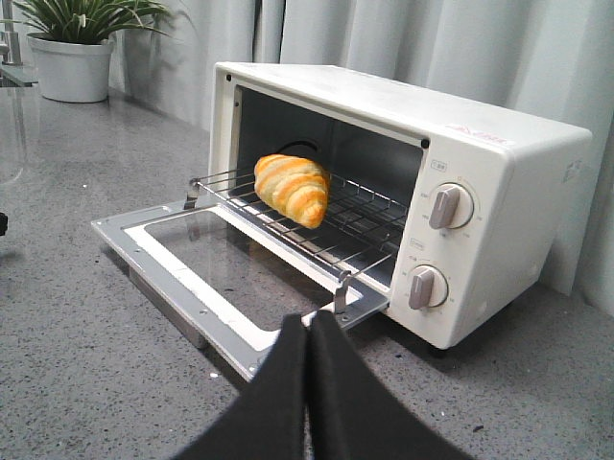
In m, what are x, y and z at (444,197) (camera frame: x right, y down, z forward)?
(0.102, -0.017, 0.360)

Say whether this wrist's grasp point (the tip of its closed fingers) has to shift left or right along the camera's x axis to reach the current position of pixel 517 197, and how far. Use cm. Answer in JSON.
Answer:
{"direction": "right", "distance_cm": 16.5}

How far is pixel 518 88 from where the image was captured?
581 mm

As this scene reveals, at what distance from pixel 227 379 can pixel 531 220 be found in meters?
0.300

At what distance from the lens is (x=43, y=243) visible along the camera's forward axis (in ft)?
1.718

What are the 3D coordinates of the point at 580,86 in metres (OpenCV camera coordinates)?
(0.300, -0.148, 0.527)

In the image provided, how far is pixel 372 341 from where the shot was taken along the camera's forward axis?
17.72 inches

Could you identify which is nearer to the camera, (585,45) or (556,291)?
(585,45)

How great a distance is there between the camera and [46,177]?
688 millimetres

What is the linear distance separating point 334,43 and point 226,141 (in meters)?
0.294

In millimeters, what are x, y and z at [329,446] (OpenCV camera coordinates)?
(3, 32, 67)

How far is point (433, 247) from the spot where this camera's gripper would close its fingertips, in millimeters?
294

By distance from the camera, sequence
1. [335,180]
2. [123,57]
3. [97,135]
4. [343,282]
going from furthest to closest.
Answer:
[123,57]
[97,135]
[335,180]
[343,282]

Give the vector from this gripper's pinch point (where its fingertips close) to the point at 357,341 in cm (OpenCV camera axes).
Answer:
(4.4, 8.4, 32.9)

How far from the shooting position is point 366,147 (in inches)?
26.75

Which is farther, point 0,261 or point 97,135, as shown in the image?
point 97,135

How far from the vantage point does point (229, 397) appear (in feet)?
1.187

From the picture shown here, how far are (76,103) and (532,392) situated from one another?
42.34 inches

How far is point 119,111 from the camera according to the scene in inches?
42.82

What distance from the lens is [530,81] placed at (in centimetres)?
56.3

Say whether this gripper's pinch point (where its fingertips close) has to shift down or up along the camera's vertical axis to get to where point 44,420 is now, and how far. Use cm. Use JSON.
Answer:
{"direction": "down", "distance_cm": 10.4}

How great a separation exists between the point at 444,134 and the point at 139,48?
1005 mm

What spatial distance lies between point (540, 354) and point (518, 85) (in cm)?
31.9

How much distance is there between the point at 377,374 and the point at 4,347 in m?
0.304

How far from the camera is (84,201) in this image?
63.4 cm

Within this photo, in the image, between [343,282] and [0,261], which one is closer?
[343,282]

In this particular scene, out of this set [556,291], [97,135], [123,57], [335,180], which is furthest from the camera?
[123,57]
